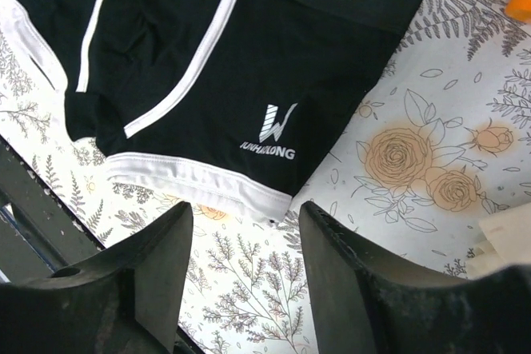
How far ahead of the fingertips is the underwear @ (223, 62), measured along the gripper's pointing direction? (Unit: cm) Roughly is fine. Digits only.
14
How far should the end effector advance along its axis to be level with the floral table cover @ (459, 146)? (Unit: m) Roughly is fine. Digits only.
0.07
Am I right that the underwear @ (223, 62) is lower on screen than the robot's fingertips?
no
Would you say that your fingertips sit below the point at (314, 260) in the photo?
no
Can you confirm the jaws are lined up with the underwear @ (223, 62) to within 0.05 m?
yes
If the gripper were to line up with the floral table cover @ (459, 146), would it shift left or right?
right
